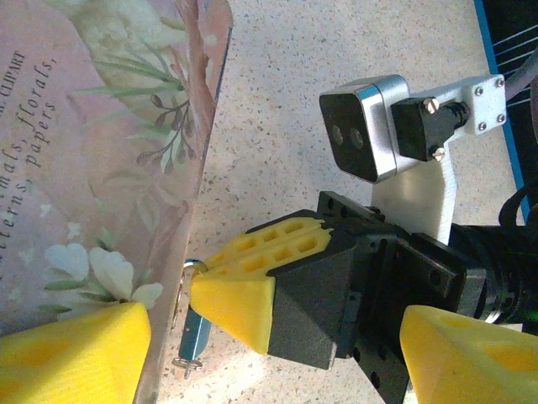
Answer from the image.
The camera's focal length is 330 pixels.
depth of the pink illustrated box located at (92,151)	3.7 inches
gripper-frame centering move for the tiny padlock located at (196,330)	left 1.3 inches, down 1.7 inches
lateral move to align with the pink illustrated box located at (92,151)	left 2.1 inches
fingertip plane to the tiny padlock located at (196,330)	1.4 inches
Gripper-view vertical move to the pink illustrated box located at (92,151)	up
